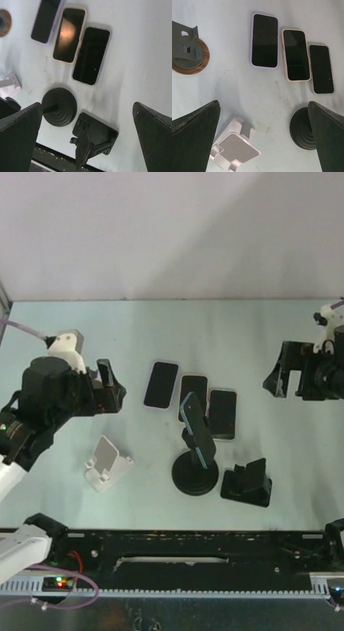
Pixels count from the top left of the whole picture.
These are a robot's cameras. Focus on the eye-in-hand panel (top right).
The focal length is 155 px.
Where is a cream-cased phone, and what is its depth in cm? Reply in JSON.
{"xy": [296, 54], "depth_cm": 43.1}
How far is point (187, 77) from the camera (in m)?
0.353
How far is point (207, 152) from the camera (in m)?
0.118
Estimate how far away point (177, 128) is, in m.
0.083
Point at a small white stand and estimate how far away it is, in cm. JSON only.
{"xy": [234, 149], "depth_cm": 27.9}
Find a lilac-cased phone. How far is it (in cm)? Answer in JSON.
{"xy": [264, 40], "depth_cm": 41.0}
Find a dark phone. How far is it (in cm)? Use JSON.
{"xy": [321, 69], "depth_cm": 44.9}
